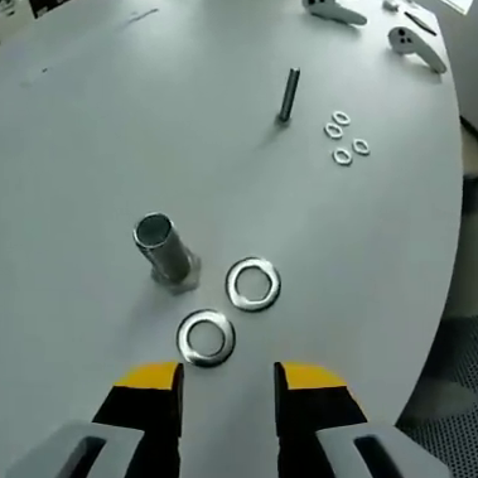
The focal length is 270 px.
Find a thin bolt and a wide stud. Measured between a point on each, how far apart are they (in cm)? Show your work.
Thin bolt: at (289, 95), depth ≈ 19.0 cm
Wide stud: at (164, 249), depth ≈ 11.3 cm
Difference in the image plane ≈ 14.8 cm
Depth difference = 19.0 - 11.3 = 7.7 cm
Straight-line distance = √(difference in the image plane² + depth difference²) = √(14.8² + 7.7²) = 16.7 cm
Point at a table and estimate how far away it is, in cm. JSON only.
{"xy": [29, 191], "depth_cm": 19.7}
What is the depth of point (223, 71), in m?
0.25
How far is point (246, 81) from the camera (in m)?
0.25
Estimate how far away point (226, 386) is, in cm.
14.6
